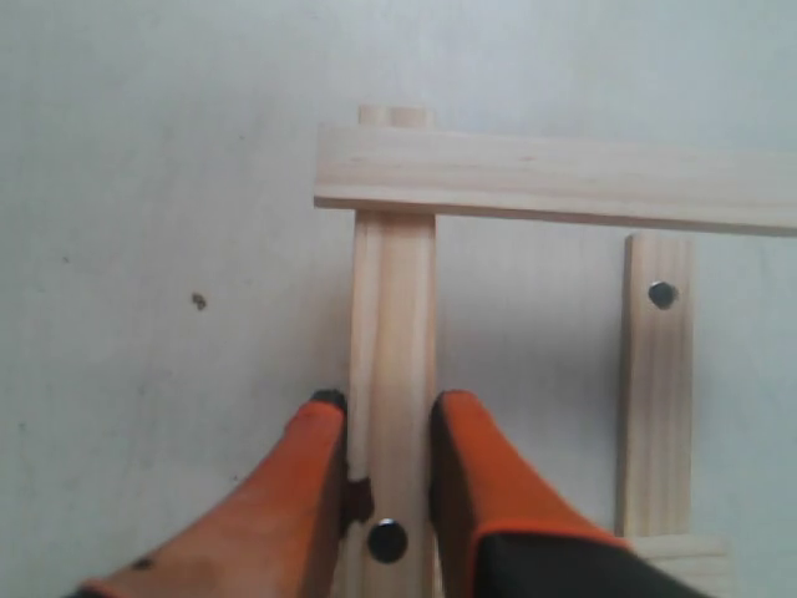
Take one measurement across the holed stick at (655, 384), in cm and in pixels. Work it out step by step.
Actual size ≈ 2.0 cm
Endpoints: (621, 384), (691, 386)
Apparent size = √((691 − 621)² + (386 − 384)²) = 70 px
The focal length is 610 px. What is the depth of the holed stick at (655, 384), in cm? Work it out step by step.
Depth = focal length × actual size / apparent size = 610 × 2.0 / 70 = 17.4 cm
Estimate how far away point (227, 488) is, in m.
0.170
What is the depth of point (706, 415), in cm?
18.0
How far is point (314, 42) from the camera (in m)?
0.193
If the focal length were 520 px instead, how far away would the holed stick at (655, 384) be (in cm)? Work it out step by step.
Depth = focal length × actual size / apparent size = 520 × 2.0 / 70 = 14.9 cm
